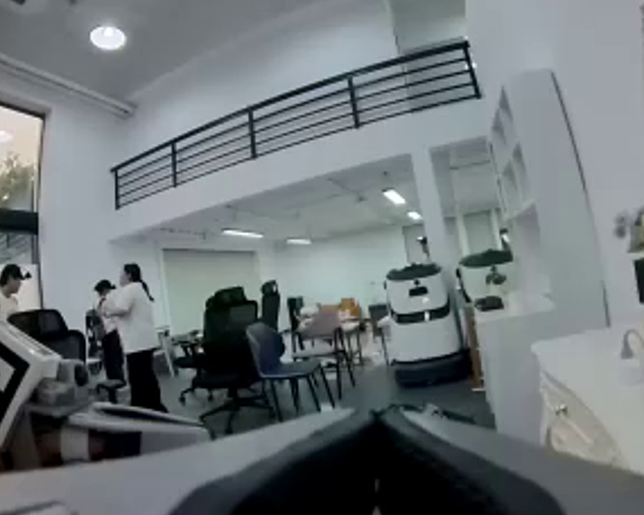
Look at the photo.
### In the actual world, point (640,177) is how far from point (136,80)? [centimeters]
725.8

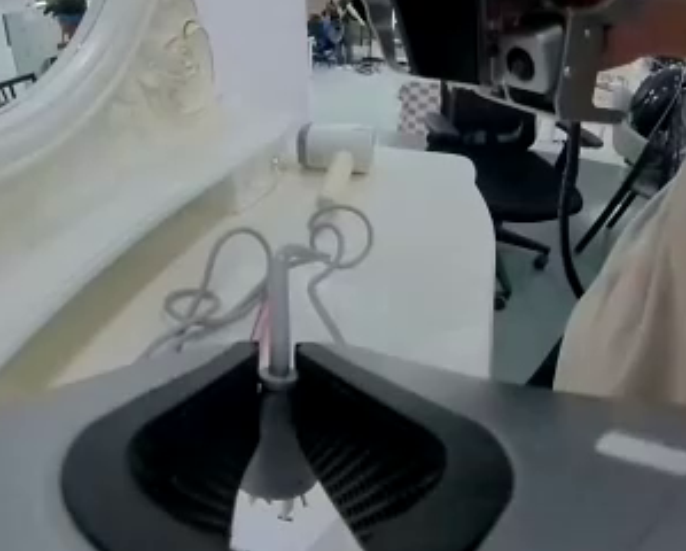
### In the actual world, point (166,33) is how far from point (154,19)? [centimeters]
2.7

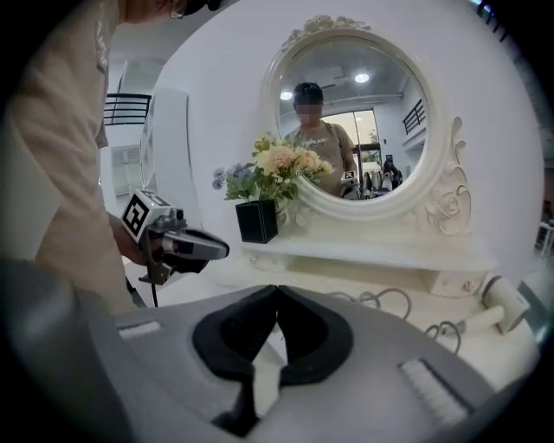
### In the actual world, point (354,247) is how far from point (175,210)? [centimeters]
40.1

